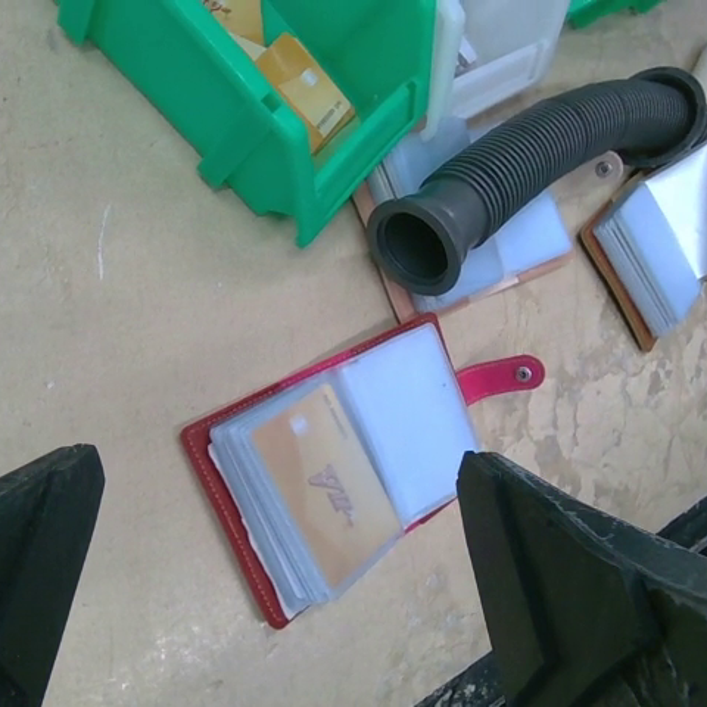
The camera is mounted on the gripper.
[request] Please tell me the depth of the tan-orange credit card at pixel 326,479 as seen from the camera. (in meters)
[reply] 0.309 meters
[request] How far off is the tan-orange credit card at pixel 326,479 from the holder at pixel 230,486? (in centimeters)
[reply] 4.7 centimeters
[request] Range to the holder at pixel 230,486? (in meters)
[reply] 0.293 meters
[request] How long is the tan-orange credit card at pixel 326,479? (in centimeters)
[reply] 8.6 centimeters
